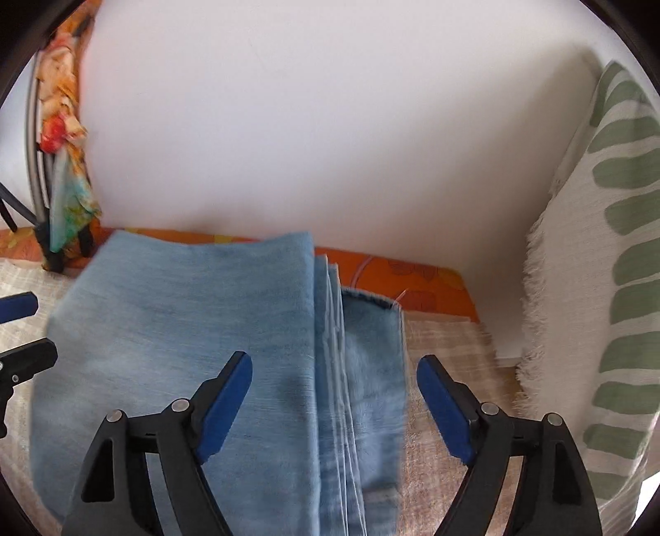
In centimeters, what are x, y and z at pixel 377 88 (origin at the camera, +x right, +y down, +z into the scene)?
(3.8, -16.4, 16.5)

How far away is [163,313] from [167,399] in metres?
0.06

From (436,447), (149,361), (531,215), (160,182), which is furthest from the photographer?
(531,215)

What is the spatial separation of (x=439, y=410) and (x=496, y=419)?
0.97 inches

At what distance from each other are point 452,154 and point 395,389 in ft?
0.74

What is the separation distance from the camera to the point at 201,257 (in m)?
0.19

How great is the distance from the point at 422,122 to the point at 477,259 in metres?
0.23

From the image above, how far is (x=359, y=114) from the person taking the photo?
185mm

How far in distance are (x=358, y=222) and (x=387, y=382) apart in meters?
0.18

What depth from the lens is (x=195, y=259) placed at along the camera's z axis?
0.19 metres

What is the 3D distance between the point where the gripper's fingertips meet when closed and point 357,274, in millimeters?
170

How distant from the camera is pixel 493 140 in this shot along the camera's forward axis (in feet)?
0.64

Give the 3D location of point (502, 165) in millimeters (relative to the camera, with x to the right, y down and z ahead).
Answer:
(194, -134, 218)

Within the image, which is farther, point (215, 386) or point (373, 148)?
point (373, 148)

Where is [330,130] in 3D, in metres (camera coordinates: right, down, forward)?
(-0.002, -0.135, 0.196)

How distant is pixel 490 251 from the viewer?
32.5 centimetres

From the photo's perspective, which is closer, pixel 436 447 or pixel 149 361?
pixel 149 361

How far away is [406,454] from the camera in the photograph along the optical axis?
0.16 metres

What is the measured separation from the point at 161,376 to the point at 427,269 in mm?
324

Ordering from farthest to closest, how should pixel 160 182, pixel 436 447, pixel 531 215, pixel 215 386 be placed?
pixel 531 215
pixel 160 182
pixel 436 447
pixel 215 386

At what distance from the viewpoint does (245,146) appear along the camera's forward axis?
0.20 meters

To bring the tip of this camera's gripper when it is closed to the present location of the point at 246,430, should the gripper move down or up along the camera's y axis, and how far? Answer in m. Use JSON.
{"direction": "down", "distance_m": 0.049}

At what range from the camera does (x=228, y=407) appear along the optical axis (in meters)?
0.08

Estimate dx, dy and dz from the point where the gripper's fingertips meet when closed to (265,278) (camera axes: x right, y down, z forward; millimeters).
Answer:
(-50, -40, 57)

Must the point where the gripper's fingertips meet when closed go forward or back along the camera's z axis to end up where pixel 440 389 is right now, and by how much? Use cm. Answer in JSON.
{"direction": "back", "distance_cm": 4.6}

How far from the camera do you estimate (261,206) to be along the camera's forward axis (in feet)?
0.83

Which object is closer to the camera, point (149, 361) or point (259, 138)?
point (149, 361)
